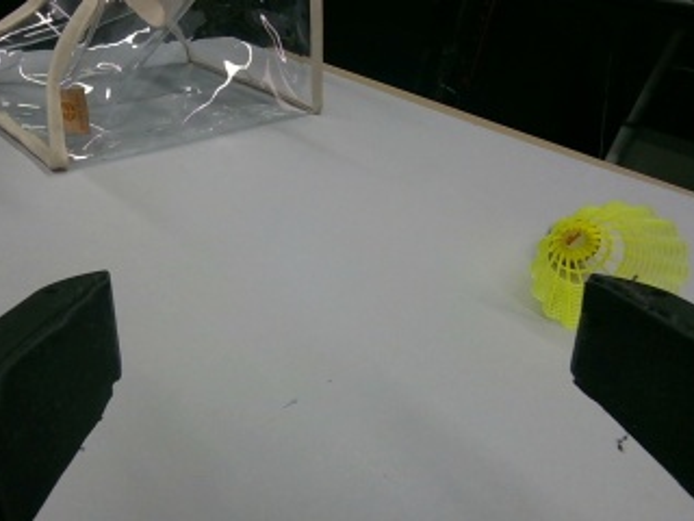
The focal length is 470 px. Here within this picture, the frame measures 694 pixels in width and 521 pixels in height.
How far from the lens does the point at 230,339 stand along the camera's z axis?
7.88 inches

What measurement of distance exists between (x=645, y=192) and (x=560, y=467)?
0.309 meters

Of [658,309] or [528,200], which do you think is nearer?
[658,309]

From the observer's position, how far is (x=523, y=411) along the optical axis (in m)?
0.196

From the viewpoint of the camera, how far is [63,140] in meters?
0.291

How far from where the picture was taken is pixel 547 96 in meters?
1.704

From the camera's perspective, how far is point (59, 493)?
136mm

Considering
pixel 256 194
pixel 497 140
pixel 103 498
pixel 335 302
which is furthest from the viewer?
pixel 497 140

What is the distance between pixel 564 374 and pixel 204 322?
162mm

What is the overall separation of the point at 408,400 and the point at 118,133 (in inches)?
11.79

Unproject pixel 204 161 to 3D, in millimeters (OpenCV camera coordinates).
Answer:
(-104, -72, 335)

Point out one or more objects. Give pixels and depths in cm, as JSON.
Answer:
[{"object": "shuttlecock", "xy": [610, 255], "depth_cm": 26.2}, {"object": "bag", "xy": [139, 87], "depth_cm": 43.9}]

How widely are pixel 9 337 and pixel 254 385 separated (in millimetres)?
132

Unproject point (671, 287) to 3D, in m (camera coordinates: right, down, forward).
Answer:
(0.150, 0.013, 0.232)

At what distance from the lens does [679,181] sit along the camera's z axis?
58.12 inches

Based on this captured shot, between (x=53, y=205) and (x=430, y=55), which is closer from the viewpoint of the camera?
(x=53, y=205)

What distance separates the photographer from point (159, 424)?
0.530 feet

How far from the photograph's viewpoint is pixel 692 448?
0.244ft
